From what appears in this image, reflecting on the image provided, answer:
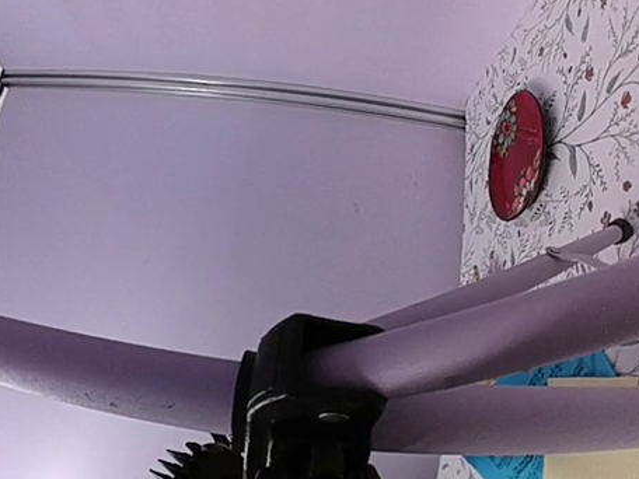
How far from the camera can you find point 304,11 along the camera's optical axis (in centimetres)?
62.6

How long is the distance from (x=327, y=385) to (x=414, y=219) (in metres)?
0.77

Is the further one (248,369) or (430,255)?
(430,255)

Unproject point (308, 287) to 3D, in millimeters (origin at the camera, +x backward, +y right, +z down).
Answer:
(-794, -17, 81)

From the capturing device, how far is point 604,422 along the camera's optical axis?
0.10 meters

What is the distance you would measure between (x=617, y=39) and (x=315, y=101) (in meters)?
0.58

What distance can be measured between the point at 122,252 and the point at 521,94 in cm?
67.3

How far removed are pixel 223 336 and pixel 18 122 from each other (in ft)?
2.00

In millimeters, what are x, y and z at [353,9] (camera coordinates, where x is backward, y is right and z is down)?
(-609, 48, -319)

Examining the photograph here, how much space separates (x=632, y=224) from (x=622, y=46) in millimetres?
158

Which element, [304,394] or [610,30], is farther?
[610,30]

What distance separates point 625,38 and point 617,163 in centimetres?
11.2

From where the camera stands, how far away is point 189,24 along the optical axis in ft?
2.21

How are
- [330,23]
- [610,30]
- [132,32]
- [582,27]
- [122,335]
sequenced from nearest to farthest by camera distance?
[610,30] < [582,27] < [330,23] < [132,32] < [122,335]

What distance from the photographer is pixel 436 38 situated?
651 mm

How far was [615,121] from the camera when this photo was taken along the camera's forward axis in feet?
1.15

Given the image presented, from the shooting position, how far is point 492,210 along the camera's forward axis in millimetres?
634

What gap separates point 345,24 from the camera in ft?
2.12

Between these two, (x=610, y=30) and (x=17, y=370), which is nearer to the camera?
(x=17, y=370)

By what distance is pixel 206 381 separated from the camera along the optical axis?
10.0 cm

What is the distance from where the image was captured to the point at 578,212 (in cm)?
40.7

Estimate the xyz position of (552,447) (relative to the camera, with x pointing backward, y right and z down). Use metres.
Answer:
(-0.102, 0.059, 0.052)

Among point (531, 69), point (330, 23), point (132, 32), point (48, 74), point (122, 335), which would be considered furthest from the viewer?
point (48, 74)
